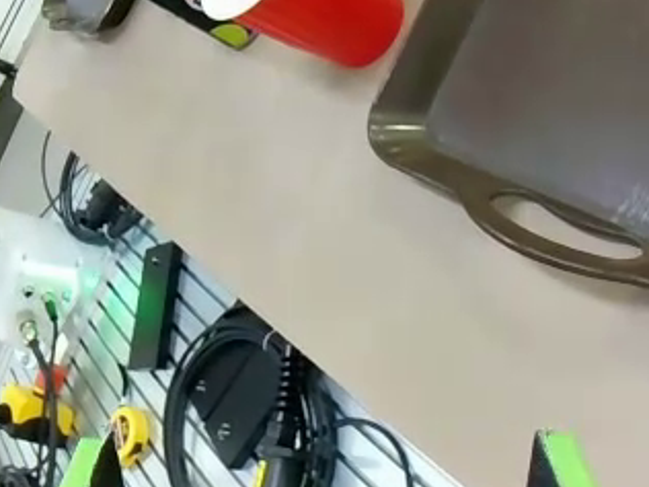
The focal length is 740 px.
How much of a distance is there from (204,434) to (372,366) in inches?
14.20

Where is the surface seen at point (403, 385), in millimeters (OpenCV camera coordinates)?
(42, 75, 388)

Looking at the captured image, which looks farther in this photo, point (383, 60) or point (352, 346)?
point (383, 60)

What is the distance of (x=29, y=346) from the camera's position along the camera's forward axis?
35.90 inches

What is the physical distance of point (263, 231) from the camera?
1.668 feet

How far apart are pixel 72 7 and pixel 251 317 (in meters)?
0.56

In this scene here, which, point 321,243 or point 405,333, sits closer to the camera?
point 405,333

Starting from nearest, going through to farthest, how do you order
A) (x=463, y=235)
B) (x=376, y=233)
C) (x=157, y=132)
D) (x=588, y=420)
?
(x=588, y=420) → (x=463, y=235) → (x=376, y=233) → (x=157, y=132)

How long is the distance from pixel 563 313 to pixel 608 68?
125 millimetres

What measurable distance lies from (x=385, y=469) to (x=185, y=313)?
1.102 feet

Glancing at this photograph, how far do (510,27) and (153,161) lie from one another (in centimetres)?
36.6

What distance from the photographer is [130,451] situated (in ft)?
2.56

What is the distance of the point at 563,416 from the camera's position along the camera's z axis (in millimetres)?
319

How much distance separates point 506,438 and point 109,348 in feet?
2.18

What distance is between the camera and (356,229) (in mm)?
446

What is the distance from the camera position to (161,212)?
0.61 metres

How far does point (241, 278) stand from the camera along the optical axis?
51.1cm

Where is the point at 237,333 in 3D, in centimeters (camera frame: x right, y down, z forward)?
(-8.3, 8.6, 70.0)

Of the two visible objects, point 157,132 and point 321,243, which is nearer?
point 321,243

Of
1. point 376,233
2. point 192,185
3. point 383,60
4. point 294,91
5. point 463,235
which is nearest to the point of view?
point 463,235

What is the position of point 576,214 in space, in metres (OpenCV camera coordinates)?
(0.120, -0.014, 0.342)

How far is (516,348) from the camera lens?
346mm

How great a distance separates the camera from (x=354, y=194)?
457 millimetres
